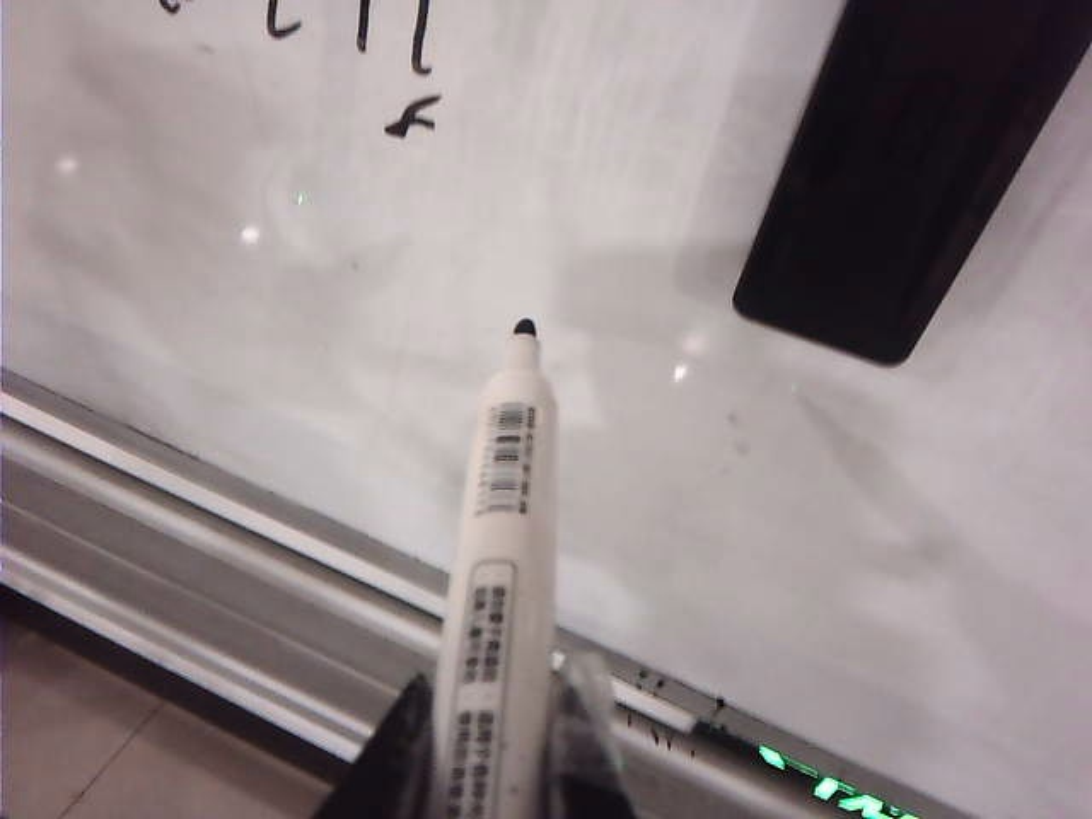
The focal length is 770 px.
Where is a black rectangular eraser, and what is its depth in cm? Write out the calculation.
Position in the image: (906, 173)
Opposite edges: (802, 114), (1004, 192)
Apparent size = √((1004 - 802)² + (192 - 114)²) = 217 px
Physical size ≈ 5.0 cm
Distance = focal length · physical size / apparent size = 770 · 5.0 / 217 = 17.7 cm
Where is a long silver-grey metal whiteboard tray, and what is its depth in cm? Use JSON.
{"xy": [188, 528], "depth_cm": 40.6}
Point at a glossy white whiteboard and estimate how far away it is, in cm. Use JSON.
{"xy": [565, 239], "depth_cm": 25.2}
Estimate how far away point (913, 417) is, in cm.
24.6
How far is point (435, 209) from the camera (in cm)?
26.2
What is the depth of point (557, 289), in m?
0.264
